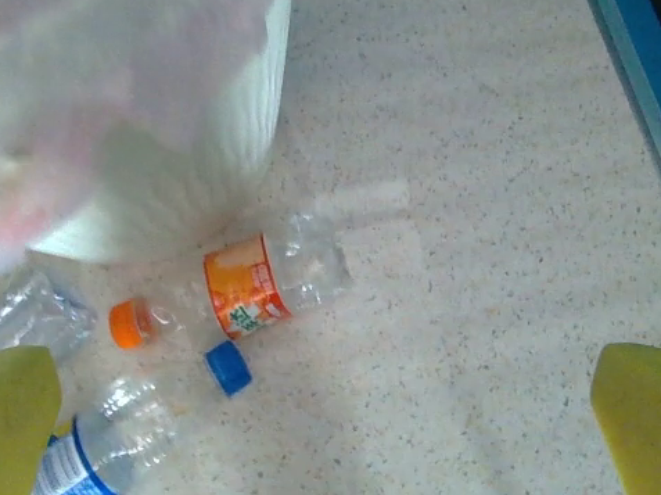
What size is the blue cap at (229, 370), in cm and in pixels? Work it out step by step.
Physical size ≈ 3.0 cm
Opposite edges: (216, 347), (241, 389)
Apparent size = √((241 − 216)² + (389 − 347)²) = 49 px
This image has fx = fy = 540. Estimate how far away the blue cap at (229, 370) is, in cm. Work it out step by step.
Depth = focal length × physical size ÷ apparent size = 540 × 3.0 ÷ 49 = 33.1 cm
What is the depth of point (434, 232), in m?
0.403
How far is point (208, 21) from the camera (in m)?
0.132
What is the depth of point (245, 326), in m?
0.337
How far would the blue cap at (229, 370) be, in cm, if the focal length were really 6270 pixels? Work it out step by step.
Depth = focal length × physical size ÷ apparent size = 6270 × 3.0 ÷ 49 = 383.9 cm
